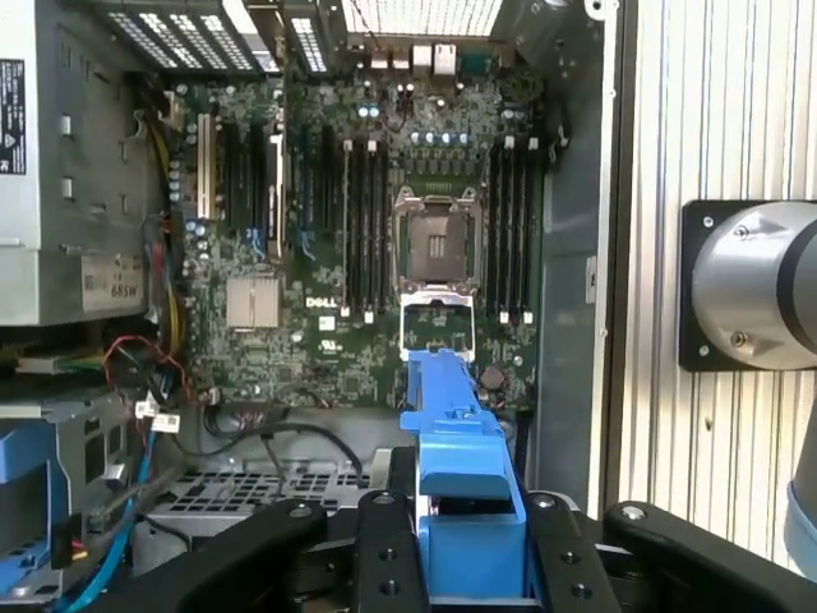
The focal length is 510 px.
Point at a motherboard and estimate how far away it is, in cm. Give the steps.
Location: (336, 201)
Endpoints: (183, 242), (540, 242)
Span in the image = 540 - 183 = 357 px
True span ≈ 30.9 cm
Depth = focal length * true span / span in the image = 510 * 30.9 / 357 = 44.1 cm
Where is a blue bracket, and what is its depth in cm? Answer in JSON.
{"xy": [475, 554], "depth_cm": 10.4}
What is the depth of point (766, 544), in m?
0.482
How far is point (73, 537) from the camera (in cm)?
25.6
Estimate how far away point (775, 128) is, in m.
0.471
